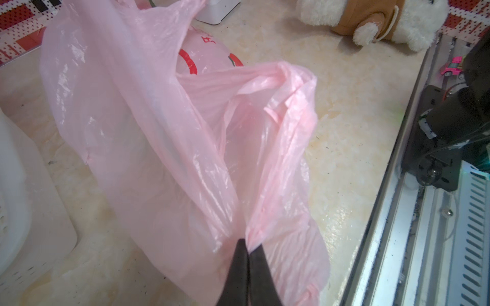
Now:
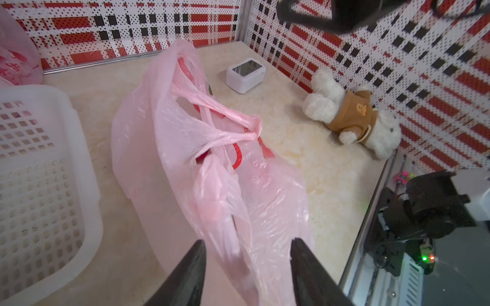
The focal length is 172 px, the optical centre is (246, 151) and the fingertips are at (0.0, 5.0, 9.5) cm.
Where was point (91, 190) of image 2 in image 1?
[11, 171]
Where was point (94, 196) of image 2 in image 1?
[16, 176]
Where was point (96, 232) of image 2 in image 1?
[21, 215]
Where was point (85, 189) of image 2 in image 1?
[5, 172]
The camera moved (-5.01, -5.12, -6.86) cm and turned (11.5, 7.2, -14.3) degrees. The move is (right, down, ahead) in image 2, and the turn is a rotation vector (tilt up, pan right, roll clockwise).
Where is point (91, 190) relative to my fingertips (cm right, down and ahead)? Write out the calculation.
In image 1: (11, 171)
Lens distortion: small
Without the rotation = (11, 171) rotated by (-11.5, -7.2, 14.3) degrees = (-69, 138)
Parallax in x = -69 - 91 = -160 px
Pixels from centre = -69 - 246 = -315 px
Depth = (focal length * move right - pixels from centre * move ahead) / parallax = (172 * (-5.01) - (-315) * (-6.86)) / (-160) = (-861.72 - 2160.9) / (-160) = -3022.62 / (-160) = 18.9 cm
Right of the camera ≈ -17.1 cm
Down from the camera ≈ 4.1 cm
From the fingertips = (right, down, depth) - fingertips = (-17.1, 4.1, 18.9) - (0.0, 5.0, 9.5) = (-17.1, -0.9, 9.4) cm
Between the fingers? no
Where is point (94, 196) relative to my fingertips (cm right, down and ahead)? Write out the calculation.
In image 1: (16, 176)
Lens distortion: small
Without the rotation = (16, 176) rotated by (-11.5, -7.2, 14.3) degrees = (-66, 146)
Parallax in x = -66 - 94 = -160 px
Pixels from centre = -66 - 246 = -312 px
Depth = (focal length * move right - pixels from centre * move ahead) / parallax = (172 * (-5.01) - (-312) * (-6.86)) / (-160) = (-861.72 - 2140.32) / (-160) = -3002.04 / (-160) = 18.8 cm
Right of the camera ≈ -16.7 cm
Down from the camera ≈ 4.6 cm
From the fingertips = (right, down, depth) - fingertips = (-16.7, 4.6, 18.8) - (0.0, 5.0, 9.5) = (-16.7, -0.4, 9.3) cm
Between the fingers? no
